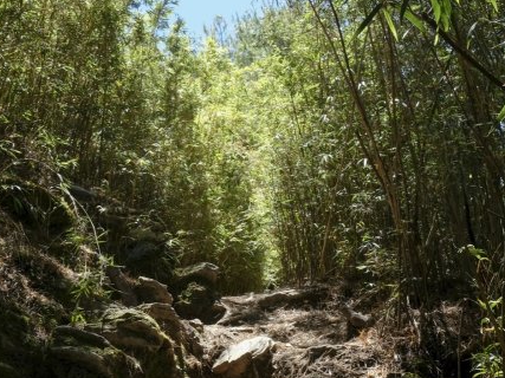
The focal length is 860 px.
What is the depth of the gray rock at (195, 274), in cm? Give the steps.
Edges: (176, 274), (220, 272)
Actual span: about 24.7 cm
Apparent span = sqrt((220 - 176)^2 + (274 - 272)^2) = 44 px
Depth = focal length * actual span / apparent span = 860 * 24.7 / 44 = 482.8 cm
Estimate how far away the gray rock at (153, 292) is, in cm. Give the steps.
Edges: (134, 289), (171, 293)
Actual span: about 17.9 cm
Apparent span = sqrt((171 - 134)^2 + (293 - 289)^2) = 37 px
Depth = focal length * actual span / apparent span = 860 * 17.9 / 37 = 416.1 cm
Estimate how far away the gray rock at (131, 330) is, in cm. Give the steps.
Edges: (101, 324), (170, 342)
Actual span: about 29.8 cm
Apparent span = sqrt((170 - 101)^2 + (342 - 324)^2) = 71 px
Depth = focal length * actual span / apparent span = 860 * 29.8 / 71 = 361.0 cm
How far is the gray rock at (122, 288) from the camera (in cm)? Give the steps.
Edges: (112, 265), (134, 306)
Actual span: about 21.7 cm
Apparent span = sqrt((134 - 112)^2 + (306 - 265)^2) = 47 px
Depth = focal length * actual span / apparent span = 860 * 21.7 / 47 = 397.1 cm
